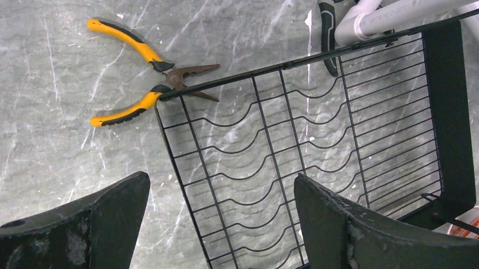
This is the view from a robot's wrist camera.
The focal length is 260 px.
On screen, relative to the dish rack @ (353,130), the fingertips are lower.
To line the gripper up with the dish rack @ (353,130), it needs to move 18.3 cm to the right.
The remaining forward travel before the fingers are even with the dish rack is 17.9 cm.
